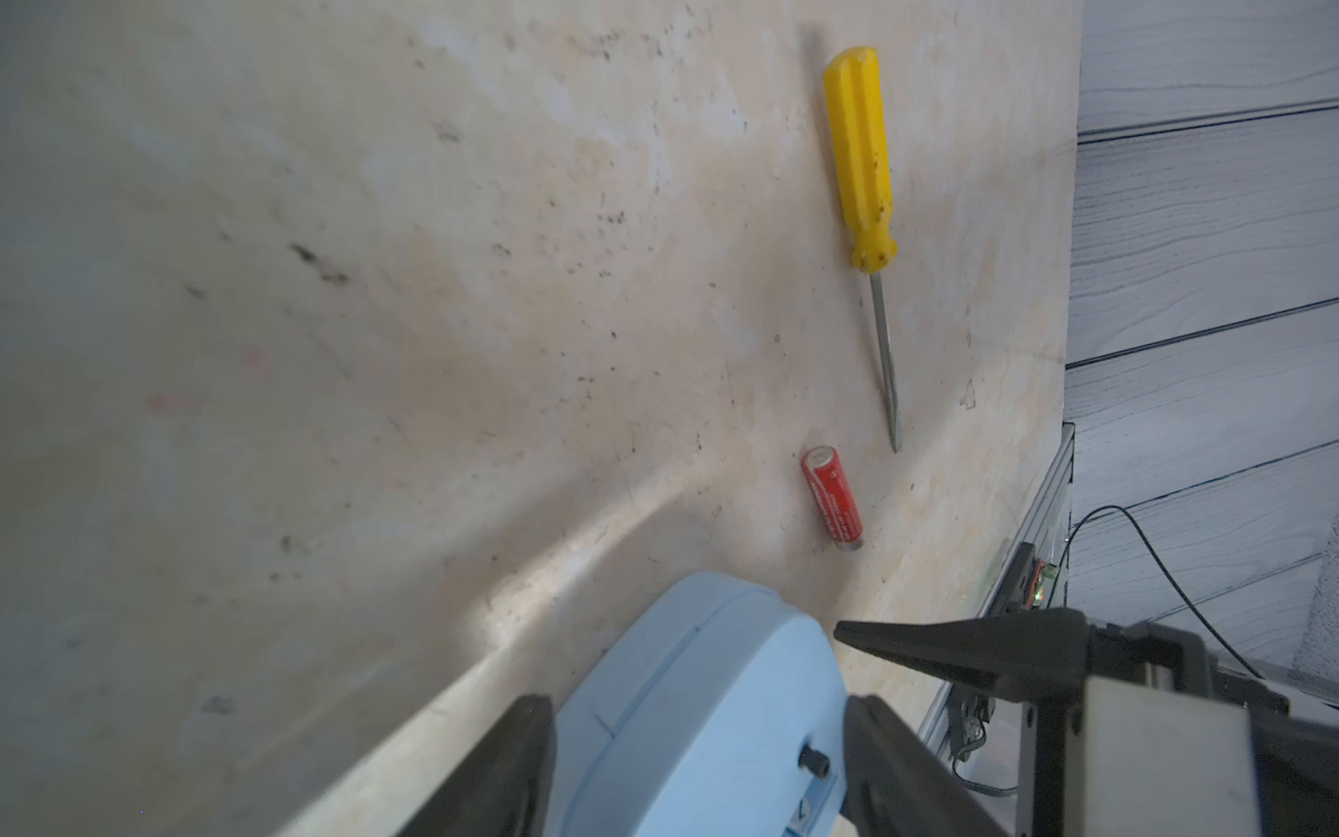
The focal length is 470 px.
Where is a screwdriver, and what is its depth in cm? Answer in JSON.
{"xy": [862, 160], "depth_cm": 16.0}
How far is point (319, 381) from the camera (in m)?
0.078
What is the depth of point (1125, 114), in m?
0.430
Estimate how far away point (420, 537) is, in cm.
9.2
